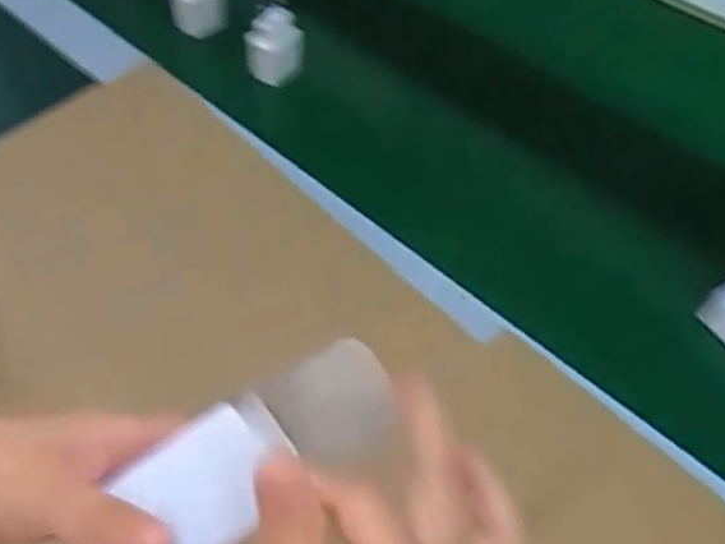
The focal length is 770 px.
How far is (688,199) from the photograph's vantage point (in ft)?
2.415

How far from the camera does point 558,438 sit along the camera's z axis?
51.4 cm

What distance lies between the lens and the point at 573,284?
77.2cm

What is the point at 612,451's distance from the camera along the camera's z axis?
508 mm

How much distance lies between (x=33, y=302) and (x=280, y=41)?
0.309m

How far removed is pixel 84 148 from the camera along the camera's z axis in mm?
620

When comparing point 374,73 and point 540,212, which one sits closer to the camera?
point 540,212

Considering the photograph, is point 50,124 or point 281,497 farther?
point 50,124

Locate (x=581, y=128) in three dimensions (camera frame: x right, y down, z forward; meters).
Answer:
(0.194, -0.133, 0.725)

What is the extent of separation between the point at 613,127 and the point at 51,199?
501mm

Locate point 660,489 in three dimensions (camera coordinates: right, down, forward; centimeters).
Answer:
(17.0, 12.5, 50.1)

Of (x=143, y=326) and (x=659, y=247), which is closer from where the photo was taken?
(x=143, y=326)

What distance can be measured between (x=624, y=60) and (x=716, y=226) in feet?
0.571

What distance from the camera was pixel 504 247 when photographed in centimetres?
76.3

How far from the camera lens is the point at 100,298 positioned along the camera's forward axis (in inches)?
24.56

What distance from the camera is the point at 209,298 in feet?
2.046

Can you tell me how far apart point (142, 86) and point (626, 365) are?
519 mm

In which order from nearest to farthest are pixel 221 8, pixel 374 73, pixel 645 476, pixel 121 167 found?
pixel 645 476, pixel 121 167, pixel 221 8, pixel 374 73

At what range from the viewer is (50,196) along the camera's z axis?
2.036 feet

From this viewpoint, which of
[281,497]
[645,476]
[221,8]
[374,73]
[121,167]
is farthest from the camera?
[374,73]

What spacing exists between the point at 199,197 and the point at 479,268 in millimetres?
294

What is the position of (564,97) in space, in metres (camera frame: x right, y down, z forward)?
(0.179, -0.160, 0.719)

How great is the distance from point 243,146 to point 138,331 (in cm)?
17.6
